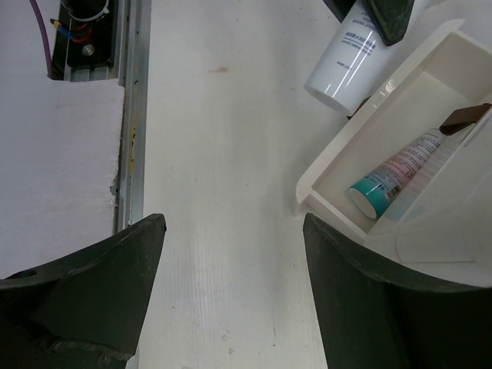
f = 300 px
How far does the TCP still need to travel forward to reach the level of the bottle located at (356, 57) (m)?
about 0.121 m
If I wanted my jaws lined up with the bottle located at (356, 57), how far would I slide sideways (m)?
0.082 m to the right
